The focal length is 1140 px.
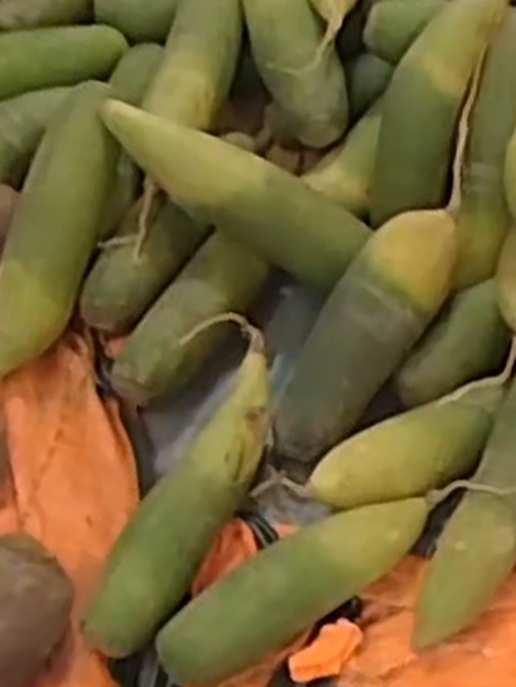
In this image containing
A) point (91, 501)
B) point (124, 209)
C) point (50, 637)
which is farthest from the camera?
point (124, 209)

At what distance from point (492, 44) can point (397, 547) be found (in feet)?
1.200

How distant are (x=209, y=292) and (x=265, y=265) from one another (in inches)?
1.71

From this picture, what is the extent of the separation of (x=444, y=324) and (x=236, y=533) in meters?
0.204

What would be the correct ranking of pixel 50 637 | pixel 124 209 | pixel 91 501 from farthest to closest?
pixel 124 209 > pixel 91 501 > pixel 50 637

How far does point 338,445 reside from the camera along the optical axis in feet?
2.402

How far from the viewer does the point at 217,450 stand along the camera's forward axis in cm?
73.9

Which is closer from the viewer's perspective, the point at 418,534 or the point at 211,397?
the point at 418,534

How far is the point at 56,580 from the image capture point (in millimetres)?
666

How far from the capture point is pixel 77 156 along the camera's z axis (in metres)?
0.807

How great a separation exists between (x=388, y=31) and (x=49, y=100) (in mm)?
267

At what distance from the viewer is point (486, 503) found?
68.6cm

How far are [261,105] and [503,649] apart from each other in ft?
1.615

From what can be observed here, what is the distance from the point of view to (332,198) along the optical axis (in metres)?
0.847

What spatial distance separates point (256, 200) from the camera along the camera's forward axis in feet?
2.624

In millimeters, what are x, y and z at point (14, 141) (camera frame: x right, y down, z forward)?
(-184, -151, 905)

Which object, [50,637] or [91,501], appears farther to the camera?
[91,501]

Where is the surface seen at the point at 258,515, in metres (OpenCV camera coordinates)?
(0.000, 0.114, 0.753)

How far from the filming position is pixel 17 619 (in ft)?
2.138

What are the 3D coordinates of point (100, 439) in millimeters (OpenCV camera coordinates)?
(-108, 67, 792)

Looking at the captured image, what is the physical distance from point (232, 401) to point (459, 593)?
0.194m

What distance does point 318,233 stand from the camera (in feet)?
2.651
